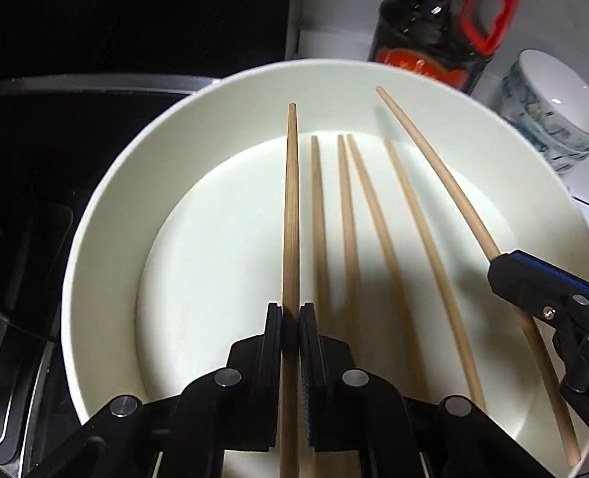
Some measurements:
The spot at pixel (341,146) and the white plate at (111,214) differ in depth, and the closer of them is the white plate at (111,214).
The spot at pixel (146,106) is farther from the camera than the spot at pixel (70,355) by 17.3 cm.
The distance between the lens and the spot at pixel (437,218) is 21.2 cm.
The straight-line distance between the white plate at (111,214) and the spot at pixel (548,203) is 26.3 cm.
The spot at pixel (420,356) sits 16.8 cm from the camera.
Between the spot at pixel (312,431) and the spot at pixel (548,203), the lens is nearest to the spot at pixel (312,431).
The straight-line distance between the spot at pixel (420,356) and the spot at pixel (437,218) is 9.4 cm.
